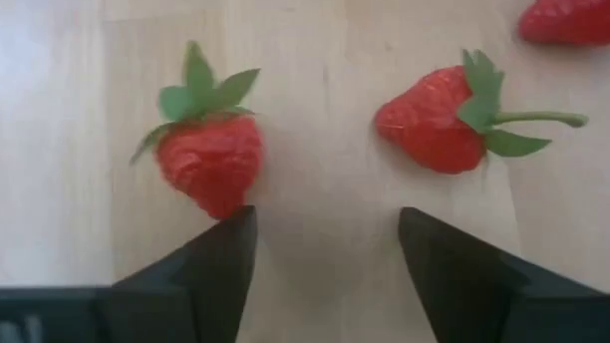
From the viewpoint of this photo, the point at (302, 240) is 11.3 cm away.
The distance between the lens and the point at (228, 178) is 8.9 cm.
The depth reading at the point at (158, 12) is 12.6 cm.
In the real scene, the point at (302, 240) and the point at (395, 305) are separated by 3.8 cm, point to point.
